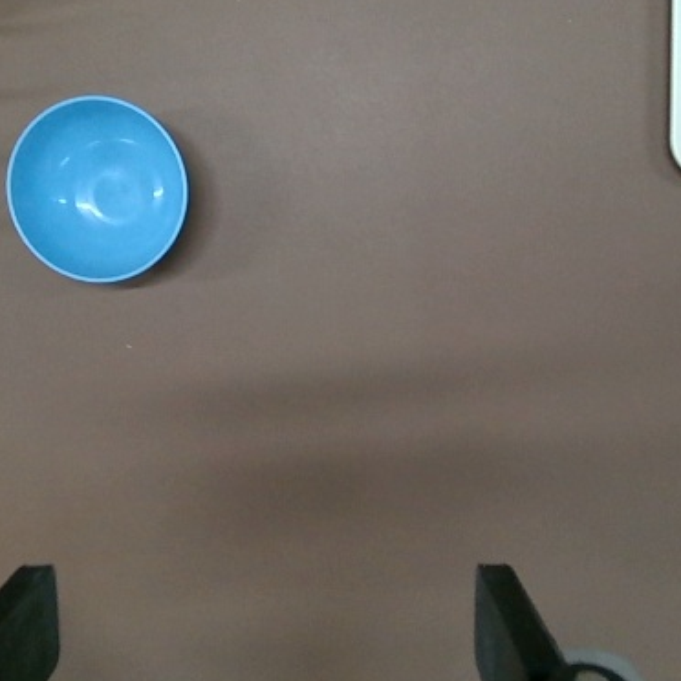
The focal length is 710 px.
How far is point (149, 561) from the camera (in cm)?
60.5
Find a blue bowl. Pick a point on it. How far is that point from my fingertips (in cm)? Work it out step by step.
Where the fingertips would meet: at (268, 580), depth ≈ 16.4 cm
Blue bowl: at (97, 185), depth ≈ 55.3 cm
Ahead = object depth - fingertip depth = 55.3 - 16.4 = 38.9 cm
Right of the fingertips ≈ -15.8 cm
Down from the fingertips ≈ -16.1 cm
Distance = √(ahead² + right² + down²) = √(38.9² + (-15.8)² + (-16.1)²) = 45.0 cm
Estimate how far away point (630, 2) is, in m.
0.530
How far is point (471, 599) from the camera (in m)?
0.593
